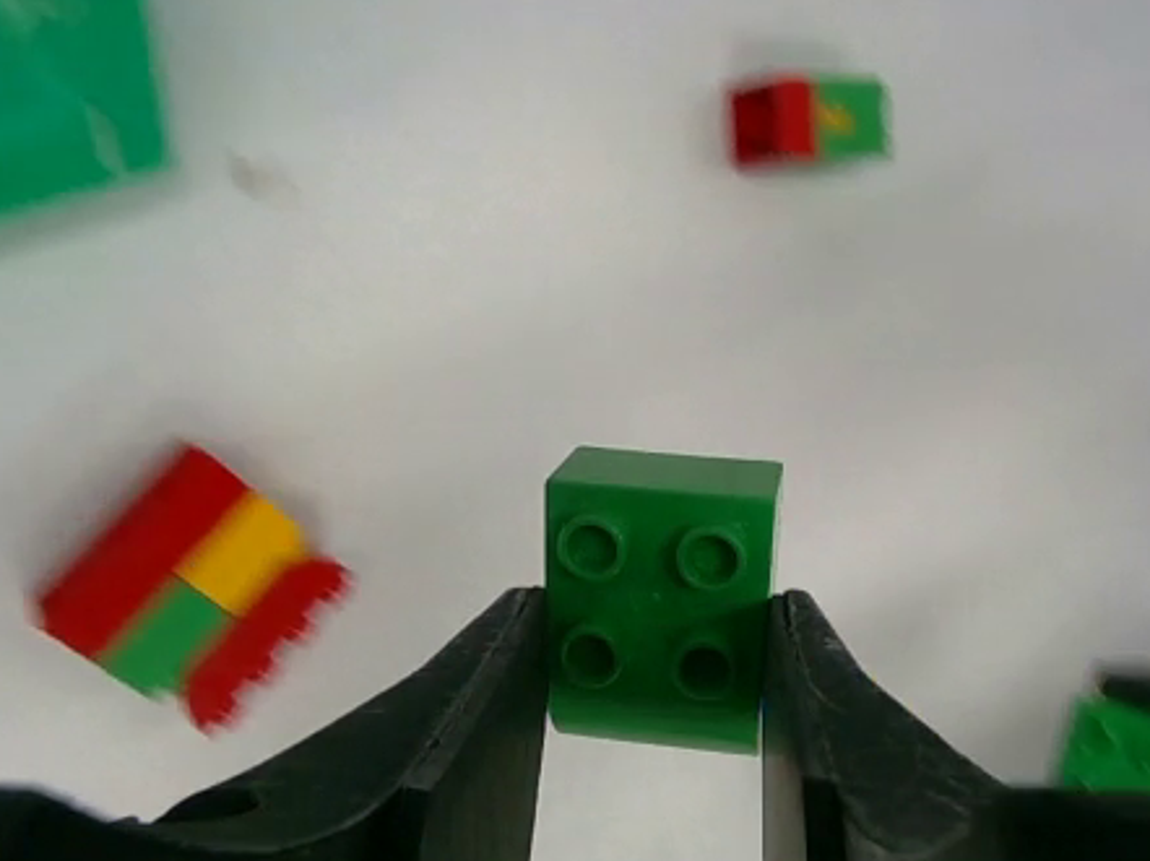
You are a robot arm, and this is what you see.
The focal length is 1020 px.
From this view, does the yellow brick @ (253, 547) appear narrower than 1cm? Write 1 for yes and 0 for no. 0
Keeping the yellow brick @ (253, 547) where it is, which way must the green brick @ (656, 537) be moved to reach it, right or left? left
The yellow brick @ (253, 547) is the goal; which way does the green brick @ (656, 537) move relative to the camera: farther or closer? farther
